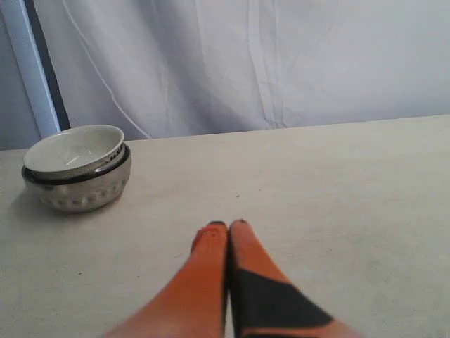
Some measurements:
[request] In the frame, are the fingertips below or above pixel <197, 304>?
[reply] The fingertips appear above pixel <197, 304> in the frame.
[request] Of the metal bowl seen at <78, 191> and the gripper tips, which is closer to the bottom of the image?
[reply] The gripper tips are nearer the bottom of the image than the metal bowl seen at <78, 191>.
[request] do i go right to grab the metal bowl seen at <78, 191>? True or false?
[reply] false
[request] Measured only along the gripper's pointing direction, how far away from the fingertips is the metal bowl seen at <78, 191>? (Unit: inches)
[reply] Roughly 11.2 in ahead of the tips.
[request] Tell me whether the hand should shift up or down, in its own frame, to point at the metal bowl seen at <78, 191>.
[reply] It's down.
